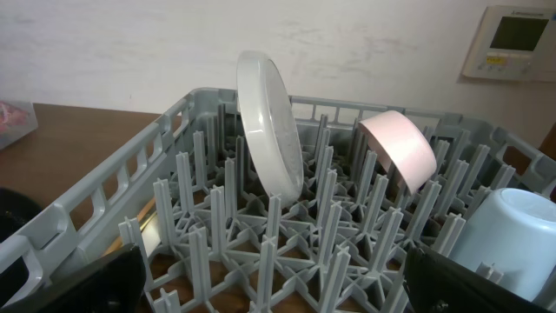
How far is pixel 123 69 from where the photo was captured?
58.9 centimetres

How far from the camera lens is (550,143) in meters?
0.532

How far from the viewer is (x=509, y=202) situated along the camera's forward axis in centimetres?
23.8

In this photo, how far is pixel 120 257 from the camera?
0.081 m

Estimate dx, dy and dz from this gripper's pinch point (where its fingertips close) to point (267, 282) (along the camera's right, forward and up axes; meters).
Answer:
(-0.006, 0.129, -0.066)

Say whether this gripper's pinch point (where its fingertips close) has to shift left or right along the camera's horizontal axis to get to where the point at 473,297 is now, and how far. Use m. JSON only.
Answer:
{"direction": "right", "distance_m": 0.046}

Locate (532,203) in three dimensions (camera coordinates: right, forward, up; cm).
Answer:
(21.6, 23.4, -4.0)

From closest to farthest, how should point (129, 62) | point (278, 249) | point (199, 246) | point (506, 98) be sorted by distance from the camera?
point (199, 246), point (278, 249), point (506, 98), point (129, 62)

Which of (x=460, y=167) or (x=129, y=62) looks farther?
(x=129, y=62)

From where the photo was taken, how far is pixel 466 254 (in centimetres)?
26.0

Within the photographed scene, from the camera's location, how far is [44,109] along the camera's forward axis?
607 millimetres

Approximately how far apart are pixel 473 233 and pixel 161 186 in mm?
291

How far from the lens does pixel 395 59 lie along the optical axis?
0.495 m

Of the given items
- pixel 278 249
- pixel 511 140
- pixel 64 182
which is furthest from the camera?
pixel 64 182

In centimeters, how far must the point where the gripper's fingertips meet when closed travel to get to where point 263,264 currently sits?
13.0

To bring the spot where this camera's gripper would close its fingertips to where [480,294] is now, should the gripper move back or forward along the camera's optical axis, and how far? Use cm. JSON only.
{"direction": "back", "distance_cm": 3.1}

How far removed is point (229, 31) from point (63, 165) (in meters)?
0.353

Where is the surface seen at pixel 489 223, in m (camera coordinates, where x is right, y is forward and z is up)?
(0.188, 0.246, -0.059)

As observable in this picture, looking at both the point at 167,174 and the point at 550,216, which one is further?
the point at 167,174

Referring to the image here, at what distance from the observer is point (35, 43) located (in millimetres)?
572

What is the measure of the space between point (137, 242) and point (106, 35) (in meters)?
0.511

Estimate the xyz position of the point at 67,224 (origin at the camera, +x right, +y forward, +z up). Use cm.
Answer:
(-16.1, 21.6, -5.3)

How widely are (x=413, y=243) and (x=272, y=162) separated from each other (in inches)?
7.75

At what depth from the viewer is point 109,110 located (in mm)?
621

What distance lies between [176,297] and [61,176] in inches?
11.85

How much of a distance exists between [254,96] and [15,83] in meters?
0.673
